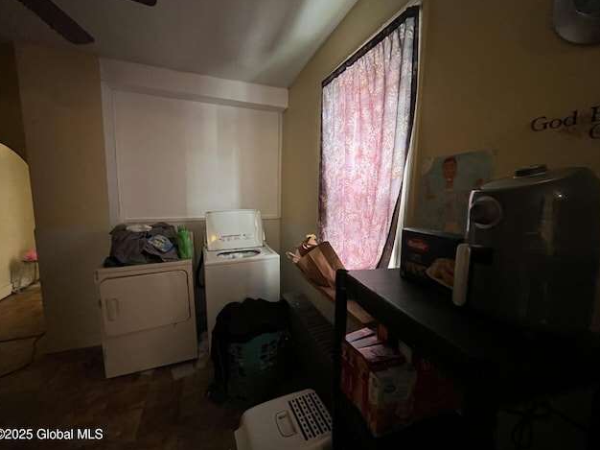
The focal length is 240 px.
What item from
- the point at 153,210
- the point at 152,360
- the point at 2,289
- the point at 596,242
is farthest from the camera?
the point at 2,289

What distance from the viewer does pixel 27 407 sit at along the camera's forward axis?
1586 millimetres

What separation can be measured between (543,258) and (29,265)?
5396mm

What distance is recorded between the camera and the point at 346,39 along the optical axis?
1525 millimetres

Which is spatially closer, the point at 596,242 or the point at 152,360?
the point at 596,242

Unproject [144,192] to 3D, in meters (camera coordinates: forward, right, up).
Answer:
(2.44, -1.59, 0.33)

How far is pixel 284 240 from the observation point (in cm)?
287

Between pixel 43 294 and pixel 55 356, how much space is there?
0.55 meters

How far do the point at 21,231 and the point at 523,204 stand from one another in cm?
541

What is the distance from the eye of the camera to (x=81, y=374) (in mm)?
1887

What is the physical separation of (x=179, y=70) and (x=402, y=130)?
2.21 metres

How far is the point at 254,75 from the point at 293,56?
510 millimetres

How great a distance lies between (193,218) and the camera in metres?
2.65

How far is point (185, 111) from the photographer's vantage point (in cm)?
248

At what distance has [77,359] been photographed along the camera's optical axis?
207 centimetres

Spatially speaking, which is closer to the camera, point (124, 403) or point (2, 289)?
point (124, 403)

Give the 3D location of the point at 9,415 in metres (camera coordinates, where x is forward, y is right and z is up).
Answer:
(1.52, -1.85, -1.21)

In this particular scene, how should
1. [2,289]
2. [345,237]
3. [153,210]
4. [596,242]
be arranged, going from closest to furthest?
[596,242] < [345,237] < [153,210] < [2,289]

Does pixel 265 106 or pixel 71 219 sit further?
pixel 265 106

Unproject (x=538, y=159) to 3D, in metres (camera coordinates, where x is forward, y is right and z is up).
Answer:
(0.67, 0.66, 0.18)

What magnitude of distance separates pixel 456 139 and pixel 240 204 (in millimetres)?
2330

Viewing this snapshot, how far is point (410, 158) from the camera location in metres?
1.08

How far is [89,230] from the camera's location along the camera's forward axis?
215 centimetres
